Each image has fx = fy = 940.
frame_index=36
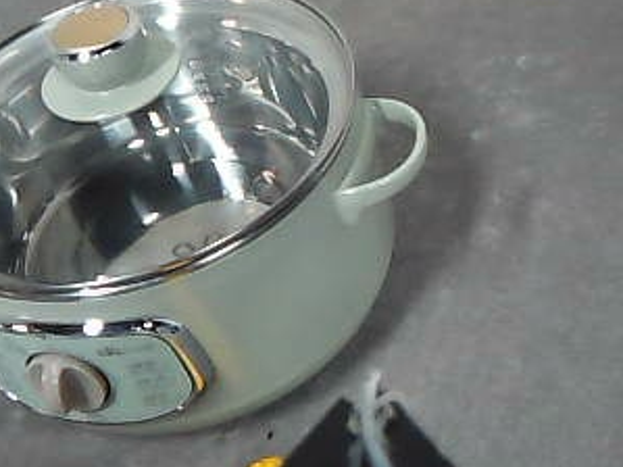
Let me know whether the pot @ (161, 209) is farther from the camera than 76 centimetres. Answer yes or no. No
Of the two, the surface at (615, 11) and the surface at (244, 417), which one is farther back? surface at (615, 11)
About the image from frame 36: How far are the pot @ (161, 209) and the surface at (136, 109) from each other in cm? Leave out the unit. 16.1
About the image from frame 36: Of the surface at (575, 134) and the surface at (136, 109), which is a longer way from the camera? surface at (575, 134)
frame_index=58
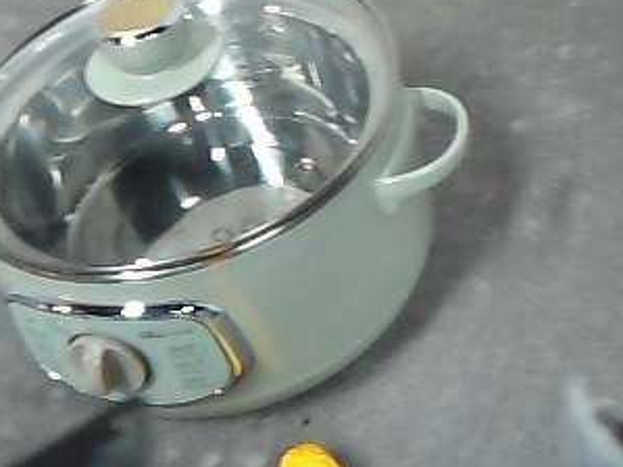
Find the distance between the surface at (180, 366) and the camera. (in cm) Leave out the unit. 44.7
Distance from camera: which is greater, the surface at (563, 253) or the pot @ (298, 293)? surface at (563, 253)
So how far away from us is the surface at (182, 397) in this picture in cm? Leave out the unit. 46.4
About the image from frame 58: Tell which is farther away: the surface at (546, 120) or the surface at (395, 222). surface at (546, 120)
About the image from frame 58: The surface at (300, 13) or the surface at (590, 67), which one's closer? surface at (300, 13)
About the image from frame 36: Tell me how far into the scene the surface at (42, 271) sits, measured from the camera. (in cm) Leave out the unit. 54.7
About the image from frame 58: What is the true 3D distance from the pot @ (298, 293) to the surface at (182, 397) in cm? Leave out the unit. 8.0
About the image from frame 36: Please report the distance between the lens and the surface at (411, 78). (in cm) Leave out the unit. 68.1
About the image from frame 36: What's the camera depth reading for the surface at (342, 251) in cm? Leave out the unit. 46.9
